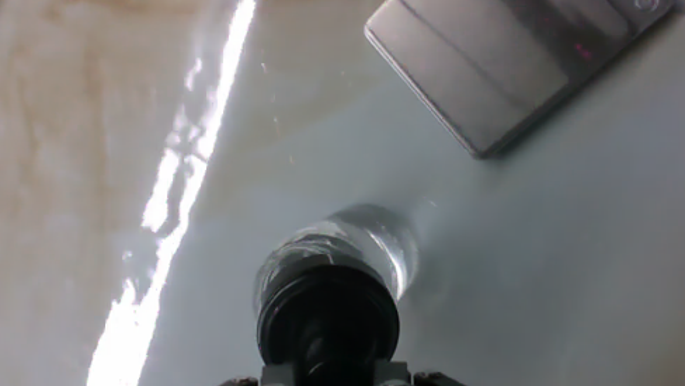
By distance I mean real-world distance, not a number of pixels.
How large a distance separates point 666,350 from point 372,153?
0.645 feet

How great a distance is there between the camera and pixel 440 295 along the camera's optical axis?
0.385m

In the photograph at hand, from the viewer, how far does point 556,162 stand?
351 mm

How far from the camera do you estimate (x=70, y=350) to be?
0.491 m

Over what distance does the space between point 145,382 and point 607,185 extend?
1.139 feet

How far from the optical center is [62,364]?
496 mm

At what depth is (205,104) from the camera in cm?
42.3

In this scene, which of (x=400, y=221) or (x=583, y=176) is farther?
(x=400, y=221)

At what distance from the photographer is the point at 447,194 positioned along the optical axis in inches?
14.75

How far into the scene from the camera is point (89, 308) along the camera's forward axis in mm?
480

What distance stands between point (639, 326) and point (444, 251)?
0.371 feet

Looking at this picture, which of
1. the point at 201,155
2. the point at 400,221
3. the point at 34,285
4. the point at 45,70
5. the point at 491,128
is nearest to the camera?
the point at 491,128

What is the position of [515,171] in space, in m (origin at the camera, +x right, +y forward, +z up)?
(0.098, 0.360, 0.012)

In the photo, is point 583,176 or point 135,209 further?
point 135,209

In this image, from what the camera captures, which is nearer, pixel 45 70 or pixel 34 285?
pixel 45 70

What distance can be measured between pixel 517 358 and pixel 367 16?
0.221 metres

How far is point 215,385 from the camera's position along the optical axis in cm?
44.6

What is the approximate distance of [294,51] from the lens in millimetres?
396

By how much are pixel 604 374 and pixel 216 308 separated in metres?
0.250

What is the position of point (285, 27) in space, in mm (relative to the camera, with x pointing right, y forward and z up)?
(-35, 396, 103)

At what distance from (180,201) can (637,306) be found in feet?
0.967

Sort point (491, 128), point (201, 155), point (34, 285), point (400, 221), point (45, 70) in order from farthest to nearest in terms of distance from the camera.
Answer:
point (34, 285) > point (45, 70) > point (201, 155) > point (400, 221) > point (491, 128)

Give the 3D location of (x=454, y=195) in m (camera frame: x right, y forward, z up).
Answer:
(0.066, 0.374, -0.002)
